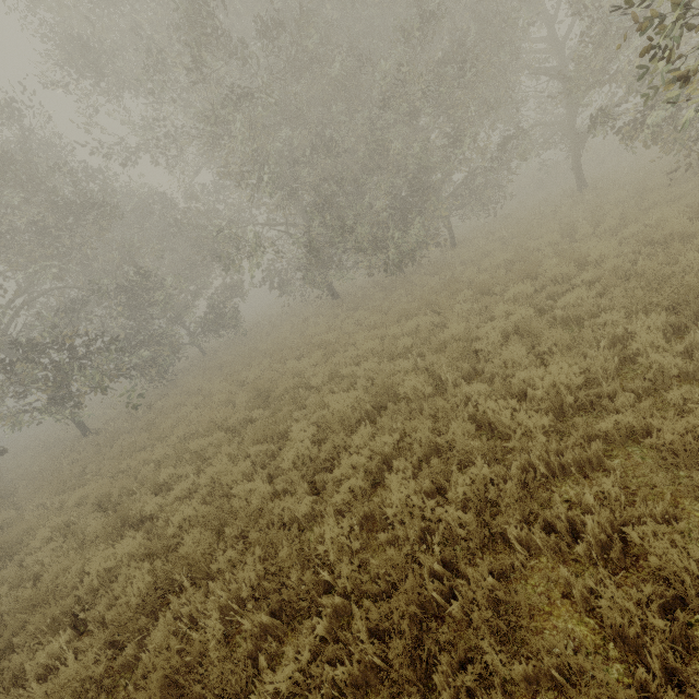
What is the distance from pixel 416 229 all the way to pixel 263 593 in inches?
542

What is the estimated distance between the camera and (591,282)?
7.91 m

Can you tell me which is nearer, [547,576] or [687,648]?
[687,648]

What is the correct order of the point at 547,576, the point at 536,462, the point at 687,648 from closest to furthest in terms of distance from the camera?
the point at 687,648 < the point at 547,576 < the point at 536,462

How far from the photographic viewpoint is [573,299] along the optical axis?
22.7 ft

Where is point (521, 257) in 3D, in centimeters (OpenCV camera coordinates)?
(550, -295, 1117)

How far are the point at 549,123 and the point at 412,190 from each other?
7594 millimetres

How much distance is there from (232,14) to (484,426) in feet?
62.5

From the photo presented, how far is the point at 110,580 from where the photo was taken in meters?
5.99

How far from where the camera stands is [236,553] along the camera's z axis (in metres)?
4.84

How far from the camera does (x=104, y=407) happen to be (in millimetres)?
22094

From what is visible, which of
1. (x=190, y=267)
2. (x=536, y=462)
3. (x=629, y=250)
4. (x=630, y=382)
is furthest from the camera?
(x=190, y=267)

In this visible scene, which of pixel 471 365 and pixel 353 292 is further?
pixel 353 292

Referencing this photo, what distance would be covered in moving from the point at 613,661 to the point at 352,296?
1672 cm

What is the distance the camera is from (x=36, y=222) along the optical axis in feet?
38.9

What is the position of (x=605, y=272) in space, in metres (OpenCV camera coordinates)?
(5.52, -1.66, 7.53)

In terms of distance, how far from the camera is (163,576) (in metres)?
5.24

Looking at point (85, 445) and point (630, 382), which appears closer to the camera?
point (630, 382)

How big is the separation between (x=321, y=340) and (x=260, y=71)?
12.3 metres

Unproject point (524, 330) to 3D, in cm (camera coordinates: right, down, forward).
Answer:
(339, -37, 676)

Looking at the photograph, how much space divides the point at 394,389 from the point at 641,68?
6037 millimetres

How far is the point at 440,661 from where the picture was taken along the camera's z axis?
290 centimetres

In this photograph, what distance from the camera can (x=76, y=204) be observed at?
12555 mm
